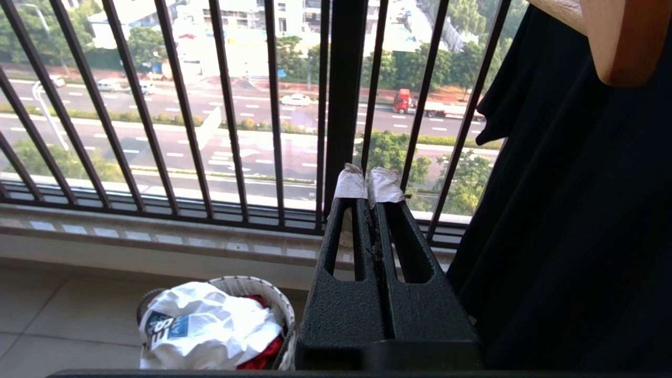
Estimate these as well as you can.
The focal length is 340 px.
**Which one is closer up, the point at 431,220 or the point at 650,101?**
point at 650,101

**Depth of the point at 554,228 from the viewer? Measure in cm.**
45

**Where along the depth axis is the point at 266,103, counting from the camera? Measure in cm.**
94

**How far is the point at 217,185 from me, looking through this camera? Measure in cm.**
117

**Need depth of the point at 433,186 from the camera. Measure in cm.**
109

